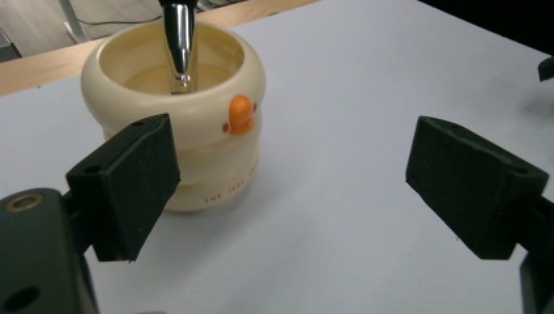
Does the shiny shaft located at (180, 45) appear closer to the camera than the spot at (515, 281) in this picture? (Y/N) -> Y
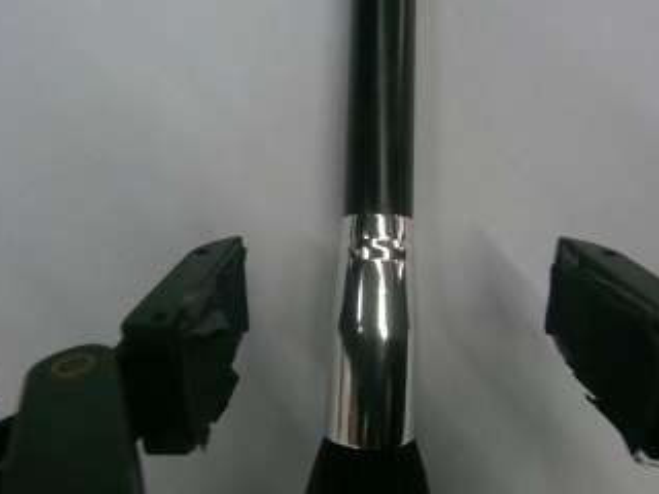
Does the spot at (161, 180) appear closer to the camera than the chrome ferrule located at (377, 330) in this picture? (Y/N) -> N
